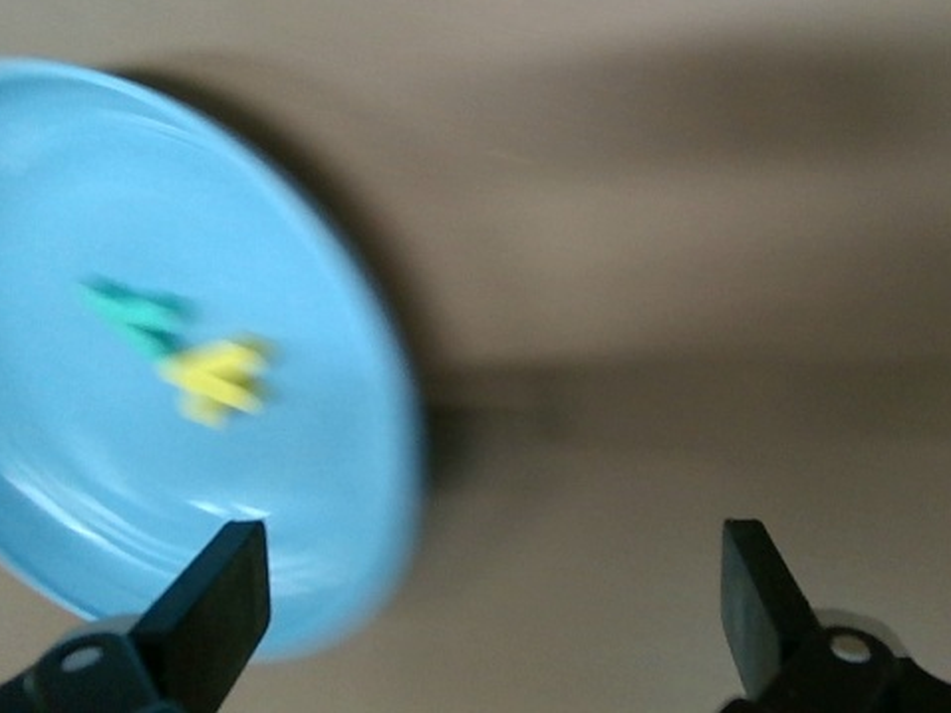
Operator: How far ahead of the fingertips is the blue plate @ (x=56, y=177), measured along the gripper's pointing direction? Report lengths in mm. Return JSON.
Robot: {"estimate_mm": 73}
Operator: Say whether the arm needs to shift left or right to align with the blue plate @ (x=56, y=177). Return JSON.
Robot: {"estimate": "left"}
